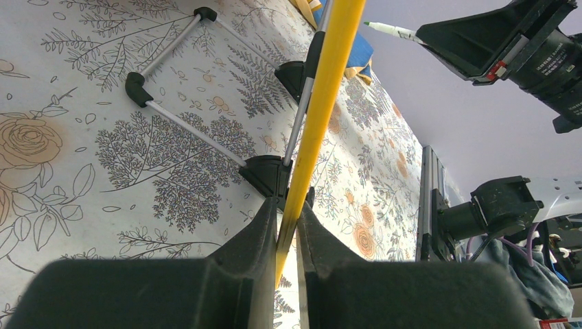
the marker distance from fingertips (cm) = 29
